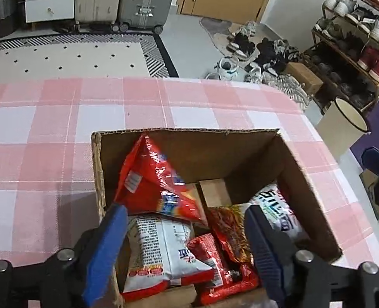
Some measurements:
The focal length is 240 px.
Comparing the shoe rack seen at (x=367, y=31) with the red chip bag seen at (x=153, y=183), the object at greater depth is the shoe rack.
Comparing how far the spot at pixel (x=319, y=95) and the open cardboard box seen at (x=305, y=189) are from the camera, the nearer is the open cardboard box seen at (x=305, y=189).
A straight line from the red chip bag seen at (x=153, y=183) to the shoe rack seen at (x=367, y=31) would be 61.5 inches long.
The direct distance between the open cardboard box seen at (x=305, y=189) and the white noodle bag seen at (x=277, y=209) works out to 1.5 inches.
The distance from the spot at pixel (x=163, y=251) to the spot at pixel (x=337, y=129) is 44.6 inches.
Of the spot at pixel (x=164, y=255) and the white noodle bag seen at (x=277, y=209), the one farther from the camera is the white noodle bag seen at (x=277, y=209).
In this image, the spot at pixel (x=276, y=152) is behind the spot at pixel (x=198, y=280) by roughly 2.3 inches.
